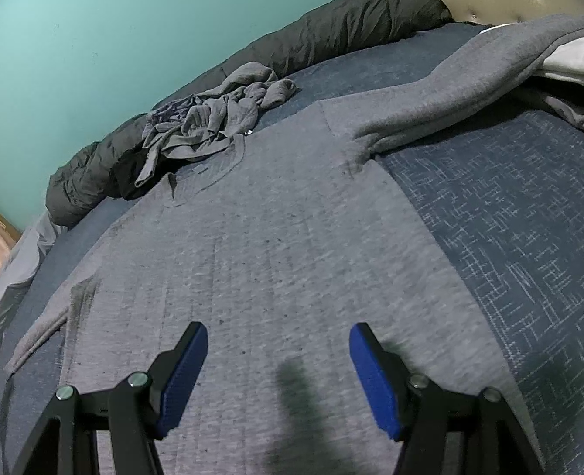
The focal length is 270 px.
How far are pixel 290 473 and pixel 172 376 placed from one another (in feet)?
0.29

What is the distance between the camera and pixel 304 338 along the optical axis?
0.516ft

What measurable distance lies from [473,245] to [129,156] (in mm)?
848

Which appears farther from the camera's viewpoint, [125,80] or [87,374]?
[125,80]

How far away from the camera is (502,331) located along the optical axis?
4.00 inches

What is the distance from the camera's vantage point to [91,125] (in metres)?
0.97

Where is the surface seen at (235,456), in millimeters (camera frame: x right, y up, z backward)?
(-31, -125, -113)

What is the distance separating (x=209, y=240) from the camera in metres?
0.28

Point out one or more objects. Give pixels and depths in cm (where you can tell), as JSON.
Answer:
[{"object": "sweater", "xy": [279, 264], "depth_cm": 21.4}, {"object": "dark duvet", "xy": [345, 28]}]

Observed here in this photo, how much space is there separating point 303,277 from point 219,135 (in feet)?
1.50

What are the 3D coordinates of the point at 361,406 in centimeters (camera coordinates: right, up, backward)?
(3.7, -8.5, -11.3)

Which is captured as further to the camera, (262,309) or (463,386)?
(262,309)

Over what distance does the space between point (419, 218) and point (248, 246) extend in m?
0.15

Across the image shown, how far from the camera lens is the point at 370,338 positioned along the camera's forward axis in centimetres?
9.9

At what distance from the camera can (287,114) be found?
496 millimetres

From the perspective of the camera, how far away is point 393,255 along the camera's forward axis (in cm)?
16.5

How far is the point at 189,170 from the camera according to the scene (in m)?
0.52

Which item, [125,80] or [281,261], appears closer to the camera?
[281,261]
